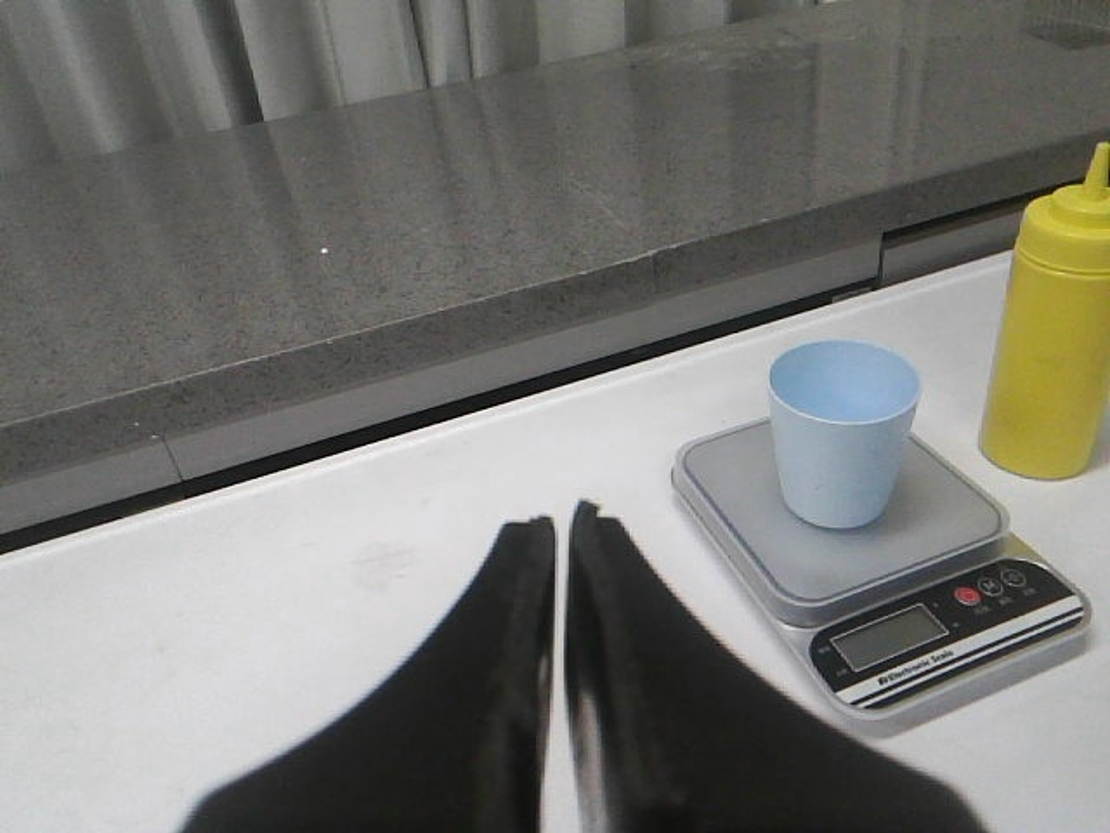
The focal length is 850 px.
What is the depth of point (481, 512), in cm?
56.5
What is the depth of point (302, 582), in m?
0.529
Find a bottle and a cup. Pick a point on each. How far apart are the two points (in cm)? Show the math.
Bottle: at (1050, 380), depth ≈ 49.4 cm
Cup: at (845, 398), depth ≈ 47.3 cm
Difference in the image plane ≈ 12.4 cm
Depth difference = 49.4 − 47.3 = 2.1 cm
Total distance = √(difference in the image plane² + depth difference²) = √(12.4² + 2.1²) = 12.6 cm
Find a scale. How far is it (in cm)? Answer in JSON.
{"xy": [914, 606], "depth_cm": 43.5}
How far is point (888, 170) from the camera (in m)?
0.715
